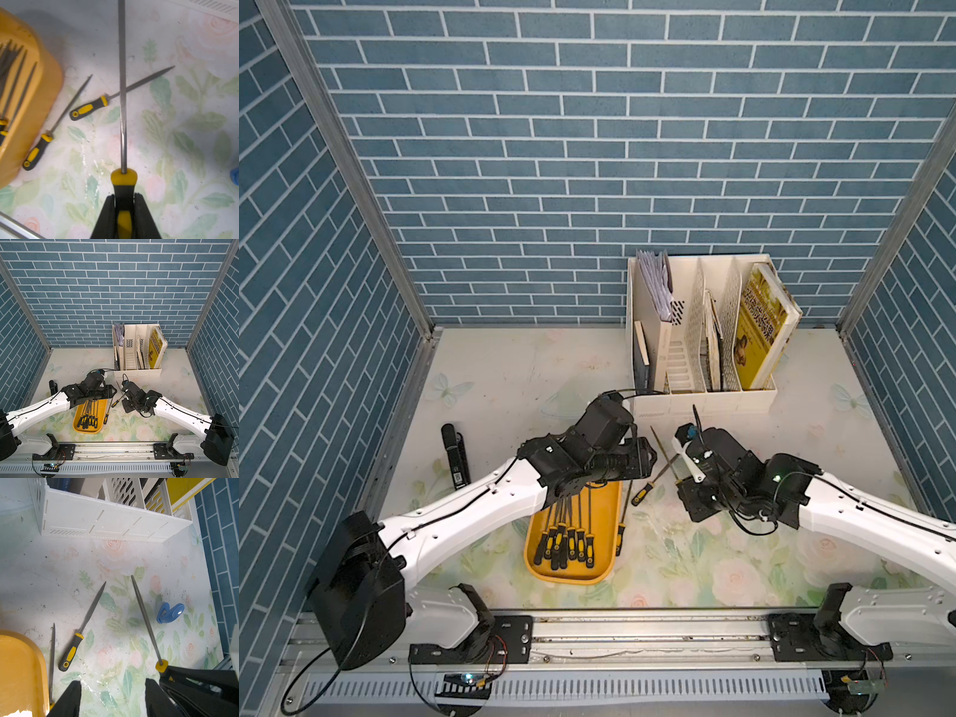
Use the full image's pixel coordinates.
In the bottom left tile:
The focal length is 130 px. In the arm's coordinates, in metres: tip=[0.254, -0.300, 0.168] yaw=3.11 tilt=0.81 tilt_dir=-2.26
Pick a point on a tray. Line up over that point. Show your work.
Tray: pixel (9, 664)
Spot straight below the gripper: (62, 650)
Offset right in the picture ≈ -0.071 m
Offset up in the picture ≈ -0.012 m
Picture right, in the arm's axes = (cos(yaw), sin(yaw)) = (cos(3.11), sin(3.11)) = (-1.000, 0.032)
Picture up, in the arm's axes = (-sin(yaw), cos(yaw)) = (-0.032, -1.000)
Move = offset right · picture right + offset up · picture up = -0.071 · (-1.000, 0.032) + (-0.012) · (-0.032, -1.000) = (0.071, 0.010) m
Goal = tip + move = (0.254, -0.300) + (0.071, 0.010) = (0.325, -0.290) m
Length of the move = √(0.071² + 0.010²) = 0.072 m
Lined up already (within 0.02 m)? 0.072 ≥ 0.02, so no
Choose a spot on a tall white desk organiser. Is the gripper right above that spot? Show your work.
Tall white desk organiser: pixel (112, 522)
Spot straight below the gripper: (62, 650)
Offset right in the picture ≈ 0.064 m
Offset up in the picture ≈ 0.211 m
Picture right, in the arm's axes = (cos(yaw), sin(yaw)) = (cos(3.11), sin(3.11)) = (-1.000, 0.032)
Picture up, in the arm's axes = (-sin(yaw), cos(yaw)) = (-0.032, -1.000)
Move = offset right · picture right + offset up · picture up = 0.064 · (-1.000, 0.032) + 0.211 · (-0.032, -1.000) = (-0.071, -0.209) m
Goal = tip + move = (0.254, -0.300) + (-0.071, -0.209) = (0.183, -0.509) m
Length of the move = √((-0.071)² + (-0.209)²) = 0.221 m
Lined up (within 0.02 m)? 0.221 ≥ 0.02, so no
